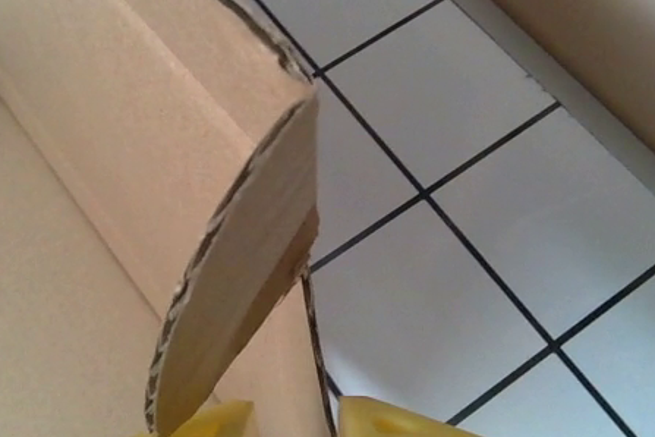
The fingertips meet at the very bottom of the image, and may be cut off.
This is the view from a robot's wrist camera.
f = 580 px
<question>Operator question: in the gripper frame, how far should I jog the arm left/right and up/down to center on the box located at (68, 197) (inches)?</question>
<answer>left 5 inches and down 3 inches</answer>
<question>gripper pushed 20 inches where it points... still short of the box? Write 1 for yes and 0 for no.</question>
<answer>0</answer>
